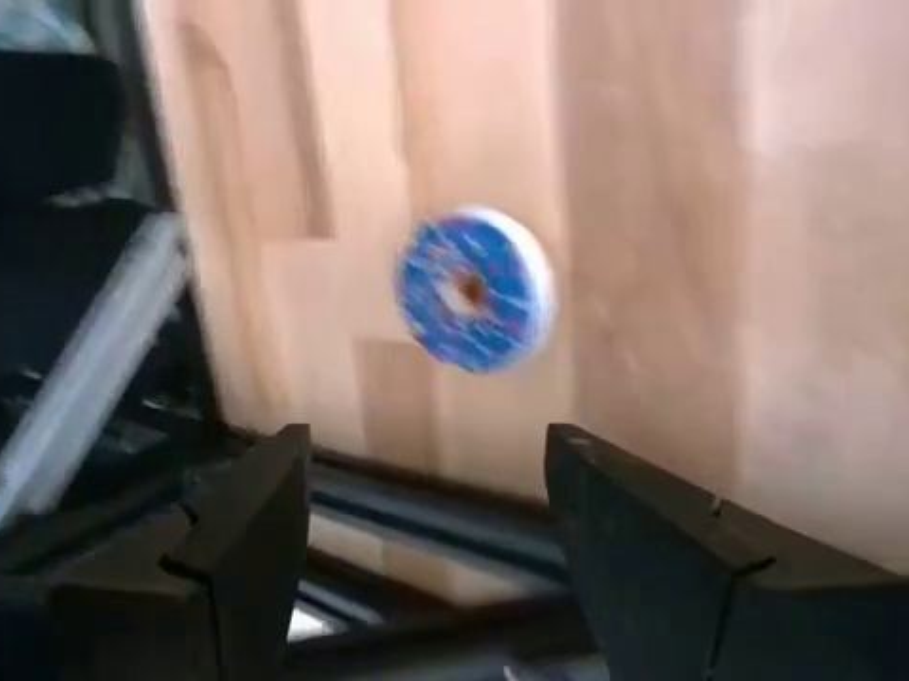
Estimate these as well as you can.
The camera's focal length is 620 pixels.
In reality, the blue-iced sprinkled donut is 4.6 cm wide.
The camera sees the blue-iced sprinkled donut at a depth of 18.2 cm.
